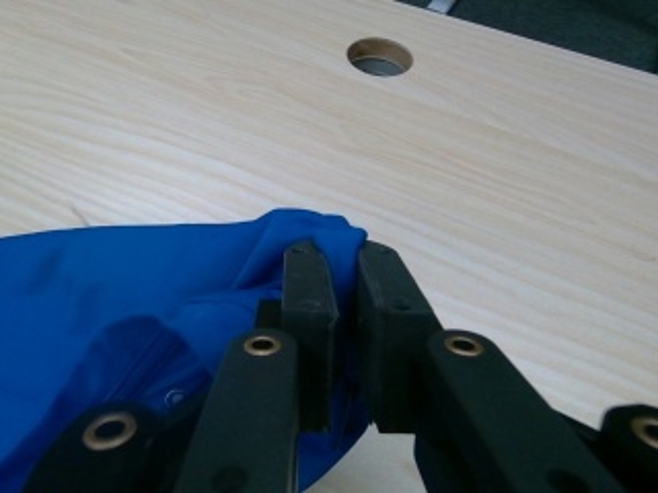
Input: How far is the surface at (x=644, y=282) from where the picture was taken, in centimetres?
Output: 24 centimetres
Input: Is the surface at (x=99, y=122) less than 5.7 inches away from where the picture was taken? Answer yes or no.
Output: no
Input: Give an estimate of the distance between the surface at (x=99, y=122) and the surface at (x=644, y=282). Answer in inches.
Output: 13 inches
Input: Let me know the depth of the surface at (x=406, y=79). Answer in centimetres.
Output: 32 centimetres
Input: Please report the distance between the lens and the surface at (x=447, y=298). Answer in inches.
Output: 9 inches
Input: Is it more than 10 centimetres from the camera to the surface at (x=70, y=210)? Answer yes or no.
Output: yes
